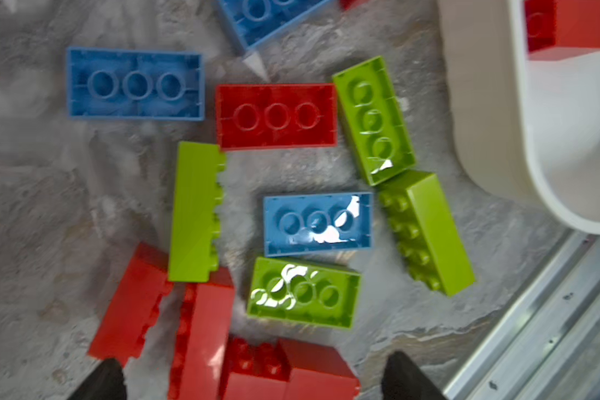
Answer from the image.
Suppose the red lego near (x=265, y=115) is rotated so it points at the lime green brick near (x=370, y=110). Does it then point right or left in the camera's view?
Options: left | right
-> right
Drawing a vertical line through the lime green brick near (x=370, y=110), how many of the red lego near (x=265, y=115) and the lime green brick near (x=370, y=110) lie strictly to its left in the picture: none or one?
Options: none | one
-> one
